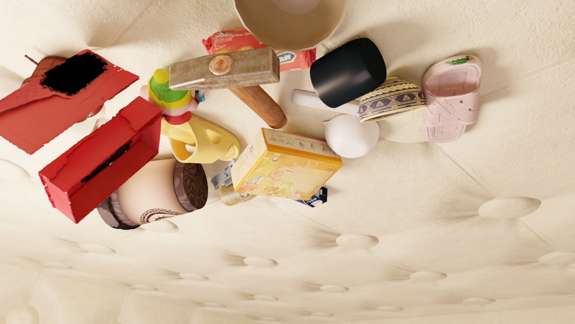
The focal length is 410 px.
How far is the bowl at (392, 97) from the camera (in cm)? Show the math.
Edges: (358, 113), (423, 94)
Real size ≈ 11.7 cm
Apparent size = √((423 - 358)² + (113 - 94)²) = 68 px
Depth = focal length · real size / apparent size = 410 · 11.7 / 68 = 70.5 cm
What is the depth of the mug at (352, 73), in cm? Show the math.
Edges: (314, 89), (381, 55)
Real size ≈ 12.3 cm
Apparent size = √((381 - 314)² + (89 - 55)²) = 75 px
Depth = focal length · real size / apparent size = 410 · 12.3 / 75 = 67.2 cm
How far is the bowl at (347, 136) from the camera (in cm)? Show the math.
Edges: (324, 135), (379, 135)
Real size ≈ 11.2 cm
Apparent size = 379 - 324 = 55 px
Depth = focal length · real size / apparent size = 410 · 11.2 / 55 = 83.5 cm
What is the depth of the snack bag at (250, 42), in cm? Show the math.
Edges: (202, 40), (311, 66)
Real size ≈ 17.3 cm
Apparent size = √((311 - 202)² + (66 - 40)²) = 112 px
Depth = focal length · real size / apparent size = 410 · 17.3 / 112 = 63.3 cm
